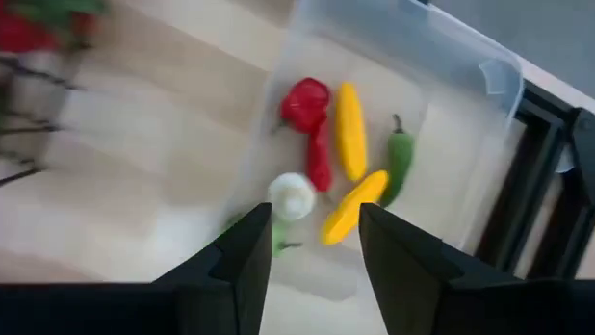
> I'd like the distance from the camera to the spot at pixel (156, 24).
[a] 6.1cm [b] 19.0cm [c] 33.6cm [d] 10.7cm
b
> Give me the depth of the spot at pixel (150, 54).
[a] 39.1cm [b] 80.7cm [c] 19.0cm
c
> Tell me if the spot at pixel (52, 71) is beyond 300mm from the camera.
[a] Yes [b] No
b
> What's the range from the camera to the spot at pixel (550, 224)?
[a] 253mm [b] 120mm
a
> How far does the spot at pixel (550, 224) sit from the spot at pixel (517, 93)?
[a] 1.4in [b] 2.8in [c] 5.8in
c
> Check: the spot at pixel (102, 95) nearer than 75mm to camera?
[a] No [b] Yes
a
